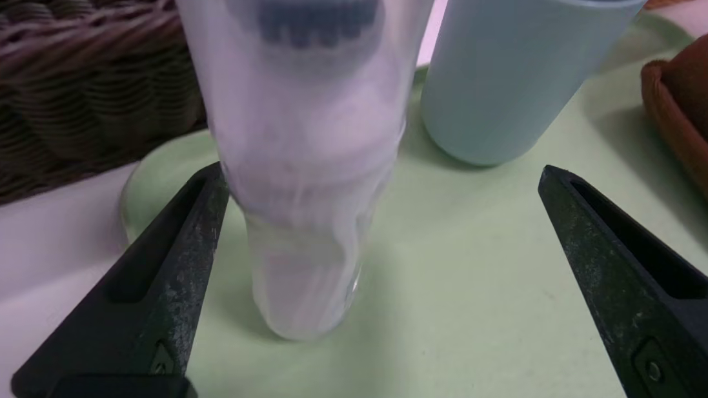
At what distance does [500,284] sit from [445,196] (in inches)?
2.01

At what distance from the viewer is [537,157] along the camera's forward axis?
235 millimetres

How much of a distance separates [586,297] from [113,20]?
15.0cm

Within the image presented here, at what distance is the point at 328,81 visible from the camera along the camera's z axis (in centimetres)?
6.1

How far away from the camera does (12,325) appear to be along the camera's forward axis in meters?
0.167

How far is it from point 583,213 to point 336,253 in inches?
2.38

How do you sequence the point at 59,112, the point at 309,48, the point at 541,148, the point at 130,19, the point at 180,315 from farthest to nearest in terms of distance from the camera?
the point at 541,148 > the point at 59,112 > the point at 130,19 > the point at 180,315 > the point at 309,48

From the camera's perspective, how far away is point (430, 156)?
229 millimetres

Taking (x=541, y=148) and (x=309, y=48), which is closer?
(x=309, y=48)

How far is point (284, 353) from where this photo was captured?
0.169 m

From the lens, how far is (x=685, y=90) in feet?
0.703

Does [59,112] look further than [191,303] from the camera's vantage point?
Yes

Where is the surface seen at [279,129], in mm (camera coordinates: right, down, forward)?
(-12, -11, 66)

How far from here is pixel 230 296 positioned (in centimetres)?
17.9

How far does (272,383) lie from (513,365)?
98 millimetres

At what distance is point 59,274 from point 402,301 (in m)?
0.150

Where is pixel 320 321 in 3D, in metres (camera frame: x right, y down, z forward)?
(-0.012, 0.044, 0.151)

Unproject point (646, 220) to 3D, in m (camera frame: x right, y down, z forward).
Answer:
(0.153, 0.011, 0.217)

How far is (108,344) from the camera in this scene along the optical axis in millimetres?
66

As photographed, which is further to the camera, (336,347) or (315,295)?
(336,347)

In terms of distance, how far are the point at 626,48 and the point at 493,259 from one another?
216 millimetres

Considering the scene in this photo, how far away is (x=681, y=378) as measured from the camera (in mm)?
71

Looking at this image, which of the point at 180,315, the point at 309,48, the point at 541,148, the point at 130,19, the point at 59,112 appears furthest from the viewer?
the point at 541,148
